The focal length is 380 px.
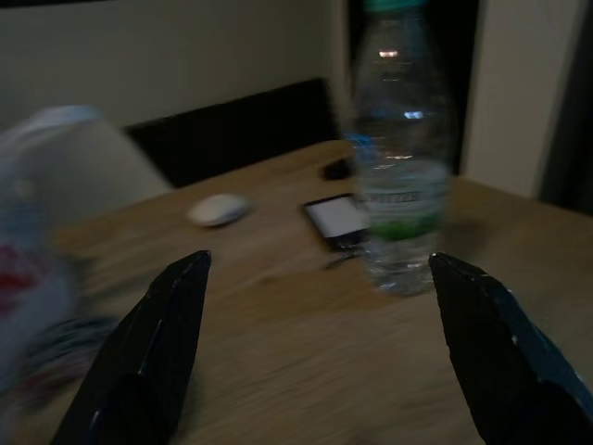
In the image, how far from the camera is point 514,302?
0.253 feet

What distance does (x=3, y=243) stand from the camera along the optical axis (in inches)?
10.26

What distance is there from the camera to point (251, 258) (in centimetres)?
35.6

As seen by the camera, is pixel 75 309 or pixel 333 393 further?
pixel 75 309

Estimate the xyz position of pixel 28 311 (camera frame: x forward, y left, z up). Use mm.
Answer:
(257, 186, -64)

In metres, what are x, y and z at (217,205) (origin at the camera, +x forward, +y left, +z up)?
(0.426, 0.092, 0.016)

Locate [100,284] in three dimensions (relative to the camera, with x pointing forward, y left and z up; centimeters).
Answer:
(35.0, 18.5, -6.1)

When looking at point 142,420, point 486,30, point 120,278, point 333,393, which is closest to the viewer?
point 142,420

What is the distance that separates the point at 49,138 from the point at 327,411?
257 millimetres

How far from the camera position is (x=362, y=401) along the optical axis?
8.38 inches

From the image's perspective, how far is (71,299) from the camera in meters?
0.323

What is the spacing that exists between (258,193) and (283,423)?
319 mm

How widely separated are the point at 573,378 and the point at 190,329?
0.247ft

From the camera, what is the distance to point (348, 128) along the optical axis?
256 mm

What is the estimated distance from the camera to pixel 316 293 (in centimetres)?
30.0

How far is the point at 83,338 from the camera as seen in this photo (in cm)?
23.4

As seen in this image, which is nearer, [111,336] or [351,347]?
[111,336]

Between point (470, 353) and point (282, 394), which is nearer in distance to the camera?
point (470, 353)

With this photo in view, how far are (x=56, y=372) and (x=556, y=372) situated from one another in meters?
0.264

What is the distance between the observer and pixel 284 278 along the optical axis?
322 mm

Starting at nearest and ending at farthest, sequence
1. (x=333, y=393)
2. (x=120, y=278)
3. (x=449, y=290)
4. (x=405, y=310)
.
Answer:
(x=449, y=290)
(x=333, y=393)
(x=405, y=310)
(x=120, y=278)

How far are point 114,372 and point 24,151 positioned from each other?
0.868ft

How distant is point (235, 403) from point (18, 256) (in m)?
0.190
